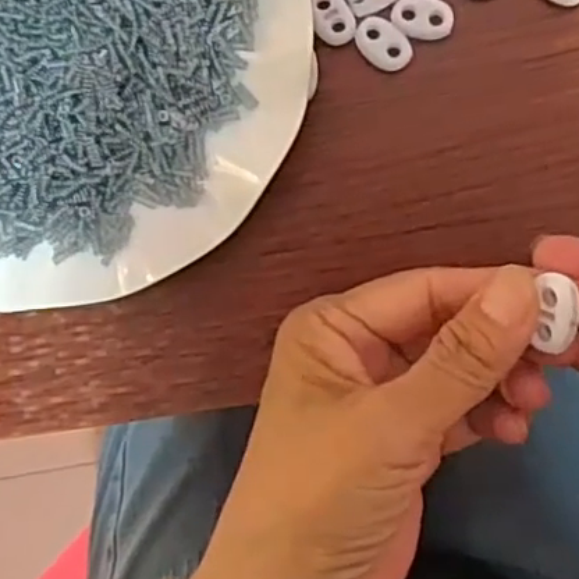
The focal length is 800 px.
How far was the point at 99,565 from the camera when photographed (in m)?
0.45

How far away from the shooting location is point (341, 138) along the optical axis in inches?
11.77

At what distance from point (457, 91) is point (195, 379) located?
0.15 meters

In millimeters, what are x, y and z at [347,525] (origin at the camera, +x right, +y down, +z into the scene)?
(15, 59, 210)

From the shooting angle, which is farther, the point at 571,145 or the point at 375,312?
the point at 571,145

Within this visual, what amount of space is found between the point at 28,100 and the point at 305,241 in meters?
0.12

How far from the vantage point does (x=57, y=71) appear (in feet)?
0.96

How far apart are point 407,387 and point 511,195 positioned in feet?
0.37

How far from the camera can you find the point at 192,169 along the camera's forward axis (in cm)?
29.0

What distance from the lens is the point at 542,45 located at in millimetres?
289

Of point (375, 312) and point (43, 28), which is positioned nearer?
point (375, 312)

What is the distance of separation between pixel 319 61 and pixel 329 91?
1.2 centimetres

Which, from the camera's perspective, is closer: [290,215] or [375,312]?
[375,312]

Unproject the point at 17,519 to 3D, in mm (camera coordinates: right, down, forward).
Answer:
(-363, 305, 1099)

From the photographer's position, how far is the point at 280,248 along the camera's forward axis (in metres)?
0.30

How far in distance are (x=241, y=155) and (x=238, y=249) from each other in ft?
0.13

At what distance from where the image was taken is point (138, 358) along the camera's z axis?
12.26 inches

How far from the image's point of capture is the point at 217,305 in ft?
1.00

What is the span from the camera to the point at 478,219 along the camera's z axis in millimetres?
298

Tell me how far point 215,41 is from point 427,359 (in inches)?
5.56

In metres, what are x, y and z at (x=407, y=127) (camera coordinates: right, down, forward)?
(0.044, -0.061, 0.296)
